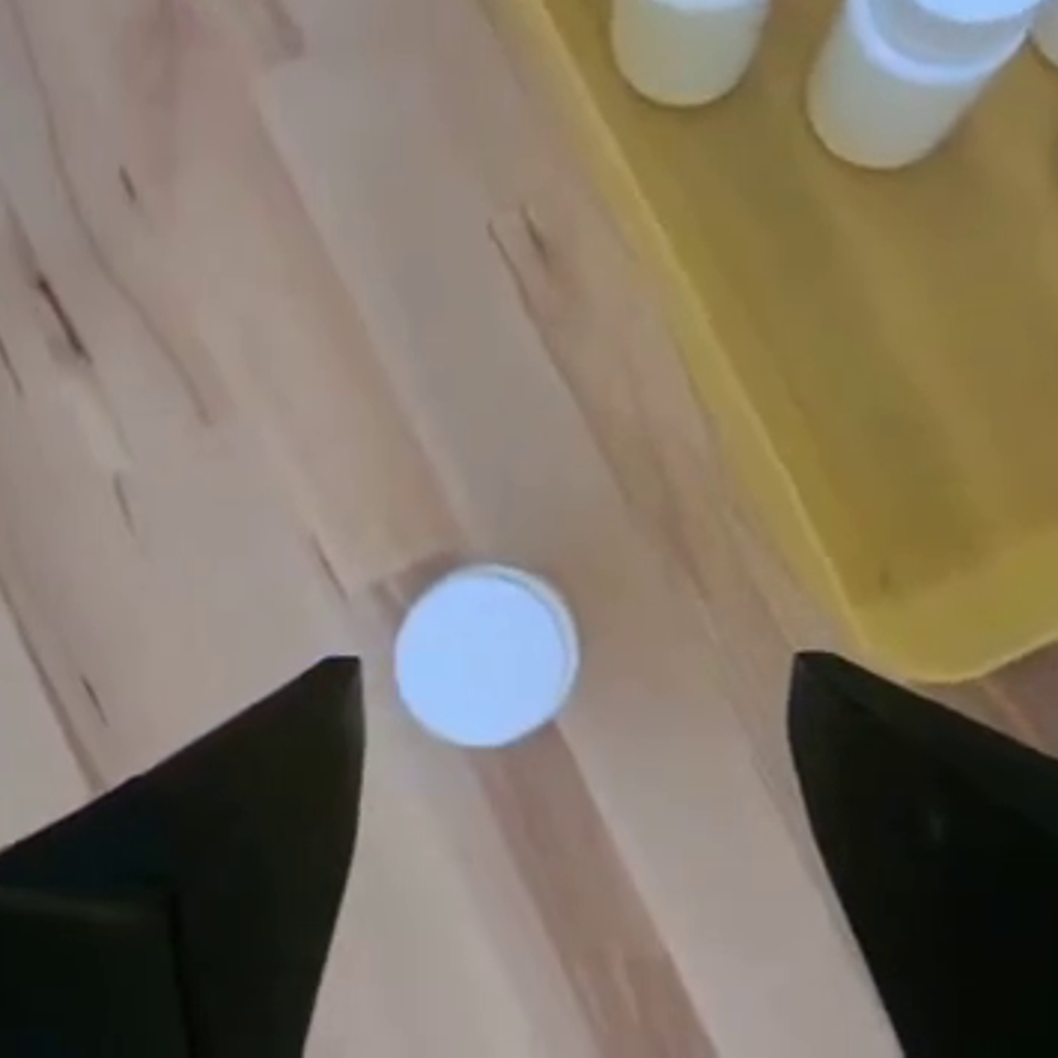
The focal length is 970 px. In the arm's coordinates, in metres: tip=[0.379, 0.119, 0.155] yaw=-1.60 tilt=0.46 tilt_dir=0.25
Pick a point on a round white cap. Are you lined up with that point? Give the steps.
Round white cap: at (487, 630)
Spot straight below the gripper: (617, 656)
Gap right in the image ≈ -0.025 m
Gap up in the image ≈ 0.007 m
Image right, in the arm's axes = (cos(yaw), sin(yaw)) = (cos(-1.60), sin(-1.60)) = (-0.029, -1.000)
Image up, in the arm's axes = (-sin(yaw), cos(yaw)) = (1.000, -0.029)
Move = gap right × image right + gap up × image up = -0.025 × (-0.029, -1.000) + 0.007 × (1.000, -0.029) = (0.008, 0.025) m
Goal = tip + move = (0.379, 0.119) + (0.008, 0.025) = (0.387, 0.144) m
Distance to move = √(0.008² + 0.025²) = 0.026 m
Lined up (within 0.02 m)? 0.026 ≥ 0.02, so no
